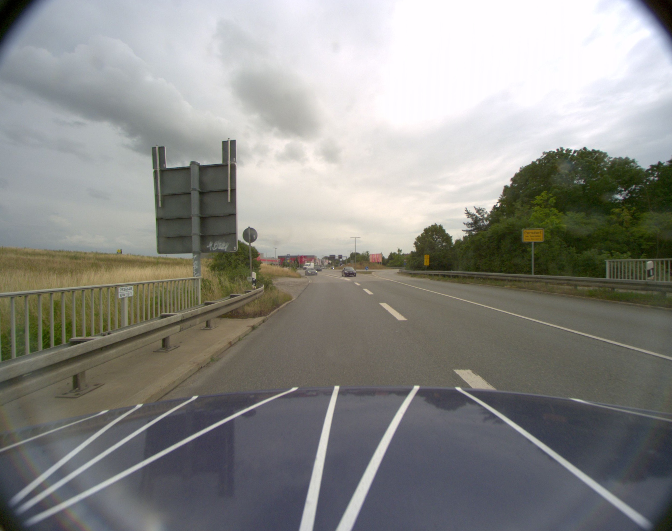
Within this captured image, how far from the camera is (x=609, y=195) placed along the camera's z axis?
780 inches

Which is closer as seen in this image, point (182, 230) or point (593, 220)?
point (182, 230)

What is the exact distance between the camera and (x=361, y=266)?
69610 mm

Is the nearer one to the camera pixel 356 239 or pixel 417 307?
pixel 417 307

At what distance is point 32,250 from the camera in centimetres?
3453

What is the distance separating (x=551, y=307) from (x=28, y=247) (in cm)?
6136

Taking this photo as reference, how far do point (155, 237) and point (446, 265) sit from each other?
39200 millimetres

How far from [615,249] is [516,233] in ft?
18.4

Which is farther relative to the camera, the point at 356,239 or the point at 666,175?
the point at 356,239

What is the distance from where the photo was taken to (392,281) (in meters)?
20.1

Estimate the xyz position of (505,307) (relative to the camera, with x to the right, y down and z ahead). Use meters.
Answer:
(5.90, 1.37, 8.28)

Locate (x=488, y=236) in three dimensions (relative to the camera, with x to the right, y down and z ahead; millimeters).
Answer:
(13027, -2690, 20300)

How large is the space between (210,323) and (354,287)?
12.3 meters

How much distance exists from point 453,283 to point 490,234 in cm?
577

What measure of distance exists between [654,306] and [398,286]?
34.2 feet

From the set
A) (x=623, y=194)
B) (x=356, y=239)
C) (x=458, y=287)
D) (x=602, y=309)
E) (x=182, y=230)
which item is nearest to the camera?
(x=602, y=309)

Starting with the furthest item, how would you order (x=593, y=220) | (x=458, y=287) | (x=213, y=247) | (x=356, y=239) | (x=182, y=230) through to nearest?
(x=356, y=239) → (x=593, y=220) → (x=458, y=287) → (x=213, y=247) → (x=182, y=230)

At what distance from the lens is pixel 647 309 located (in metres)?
6.86

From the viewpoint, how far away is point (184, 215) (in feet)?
31.4

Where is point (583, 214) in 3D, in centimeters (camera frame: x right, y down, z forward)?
(2021, -441, 1933)

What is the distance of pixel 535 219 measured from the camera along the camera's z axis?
16.1 metres

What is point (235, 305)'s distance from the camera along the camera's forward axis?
598 cm

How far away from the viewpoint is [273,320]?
7.35 metres
